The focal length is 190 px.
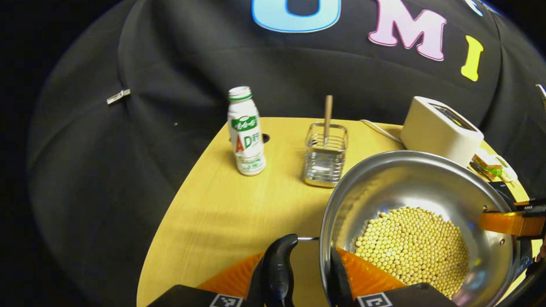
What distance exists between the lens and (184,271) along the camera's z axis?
20.4cm

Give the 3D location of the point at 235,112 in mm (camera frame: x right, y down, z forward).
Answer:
(-67, -79, 309)

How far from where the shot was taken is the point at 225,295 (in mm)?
63

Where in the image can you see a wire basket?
(325,156)

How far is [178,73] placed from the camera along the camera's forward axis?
22.00 inches

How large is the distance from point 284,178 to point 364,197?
211 mm

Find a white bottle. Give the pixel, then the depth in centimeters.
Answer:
[246,131], 32.5 centimeters

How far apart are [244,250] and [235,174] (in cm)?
19.3

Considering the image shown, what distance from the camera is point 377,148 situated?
0.468 metres

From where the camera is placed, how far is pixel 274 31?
1.626ft

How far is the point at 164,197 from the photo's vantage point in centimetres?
64.5

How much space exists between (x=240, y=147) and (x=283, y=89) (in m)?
0.407

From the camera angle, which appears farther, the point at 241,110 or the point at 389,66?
the point at 389,66

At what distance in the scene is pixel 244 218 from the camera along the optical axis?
29.9 centimetres

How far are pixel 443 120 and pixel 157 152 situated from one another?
896 mm

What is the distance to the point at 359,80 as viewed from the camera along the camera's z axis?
1.954ft

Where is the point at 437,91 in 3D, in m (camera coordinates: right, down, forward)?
(0.684, -0.338, 0.529)

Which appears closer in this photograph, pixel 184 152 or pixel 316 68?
pixel 316 68
